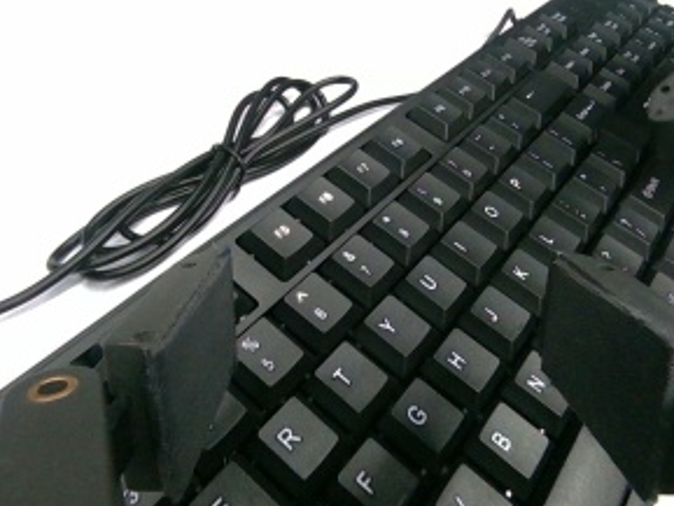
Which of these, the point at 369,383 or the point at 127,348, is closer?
the point at 127,348

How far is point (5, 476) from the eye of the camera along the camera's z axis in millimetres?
49

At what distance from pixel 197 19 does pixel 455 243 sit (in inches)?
6.87

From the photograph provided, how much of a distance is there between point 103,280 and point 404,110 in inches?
4.73

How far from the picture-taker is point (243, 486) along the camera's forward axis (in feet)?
0.34

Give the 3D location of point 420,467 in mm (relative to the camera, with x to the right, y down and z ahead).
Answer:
(19, 48, 113)

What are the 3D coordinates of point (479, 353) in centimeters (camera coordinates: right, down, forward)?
(3.7, 2.6, 13.0)

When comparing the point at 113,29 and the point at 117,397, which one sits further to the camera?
the point at 113,29

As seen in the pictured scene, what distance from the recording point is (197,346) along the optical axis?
0.256 ft

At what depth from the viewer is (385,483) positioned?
10.8cm

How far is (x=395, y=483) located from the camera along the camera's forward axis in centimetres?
10.8

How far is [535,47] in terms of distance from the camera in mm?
229

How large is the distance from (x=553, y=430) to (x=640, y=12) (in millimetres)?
255

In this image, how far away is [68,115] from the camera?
191mm

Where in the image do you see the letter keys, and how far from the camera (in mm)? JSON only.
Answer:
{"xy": [399, 322], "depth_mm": 131}

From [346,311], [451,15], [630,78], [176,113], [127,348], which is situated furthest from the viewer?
[451,15]

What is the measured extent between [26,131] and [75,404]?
15.9 cm

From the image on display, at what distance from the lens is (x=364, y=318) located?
13.5 cm
